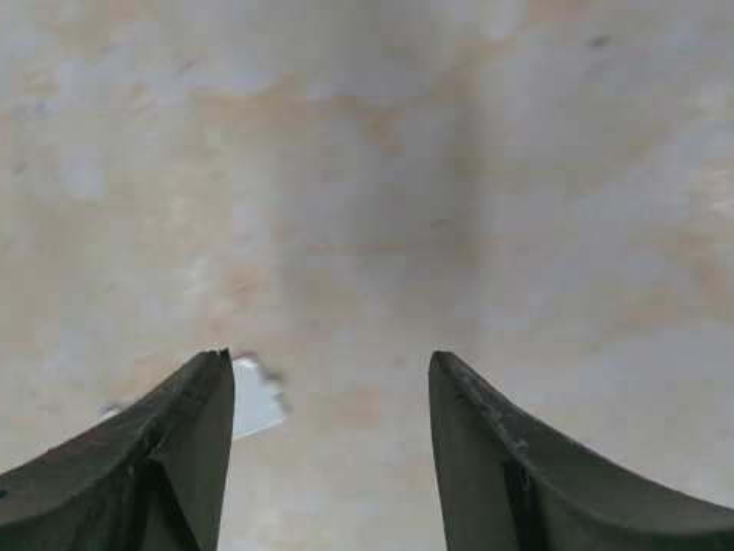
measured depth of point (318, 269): 7.2in
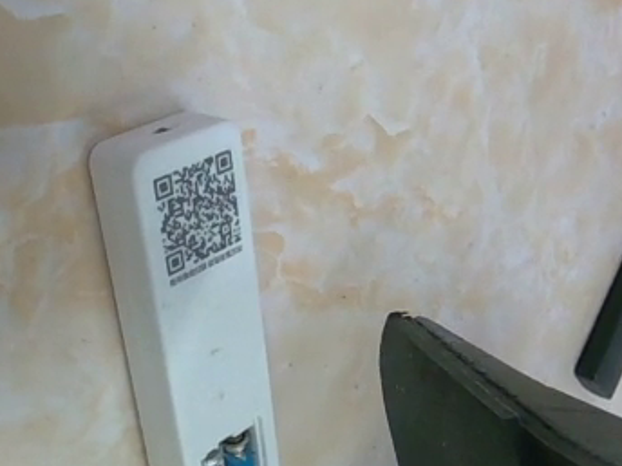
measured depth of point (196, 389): 8.0in
